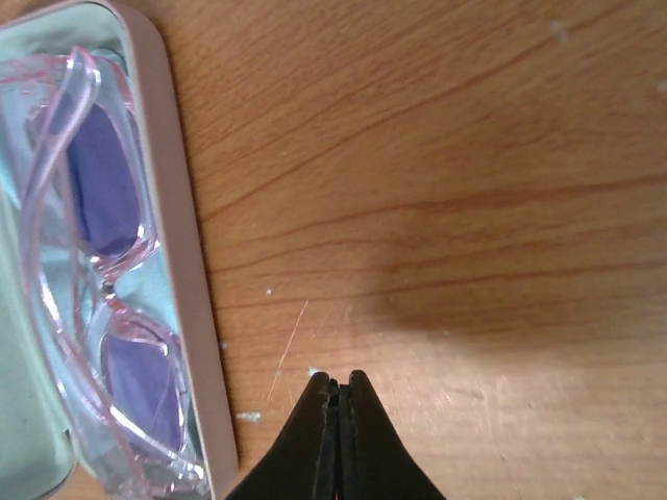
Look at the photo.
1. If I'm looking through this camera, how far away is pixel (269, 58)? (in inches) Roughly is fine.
4 inches
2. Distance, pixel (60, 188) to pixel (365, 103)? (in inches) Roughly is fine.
4 inches
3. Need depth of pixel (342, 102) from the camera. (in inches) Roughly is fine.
4 inches
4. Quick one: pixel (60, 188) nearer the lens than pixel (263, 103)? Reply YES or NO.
NO
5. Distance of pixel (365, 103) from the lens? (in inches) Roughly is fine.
4 inches
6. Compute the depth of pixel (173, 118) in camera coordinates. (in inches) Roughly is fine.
5 inches
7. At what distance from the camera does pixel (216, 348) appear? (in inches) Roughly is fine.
5 inches
